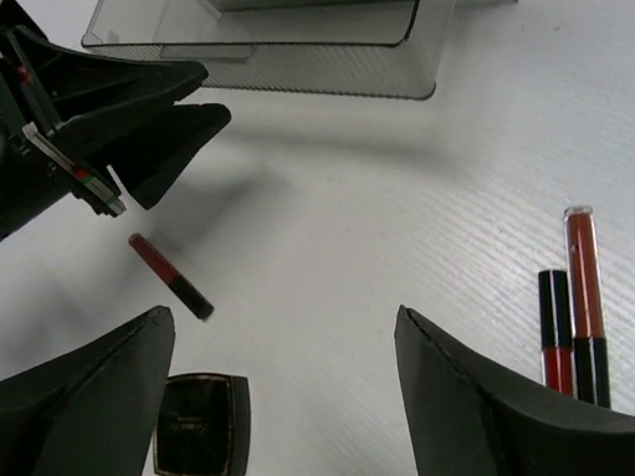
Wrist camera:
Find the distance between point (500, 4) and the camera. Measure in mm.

314 mm.

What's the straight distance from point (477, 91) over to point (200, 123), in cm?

16.9 cm.

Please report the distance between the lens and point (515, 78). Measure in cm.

29.4 cm.

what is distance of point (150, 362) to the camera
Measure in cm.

12.6 cm.

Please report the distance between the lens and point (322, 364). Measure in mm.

294 mm.

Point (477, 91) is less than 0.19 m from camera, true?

No.

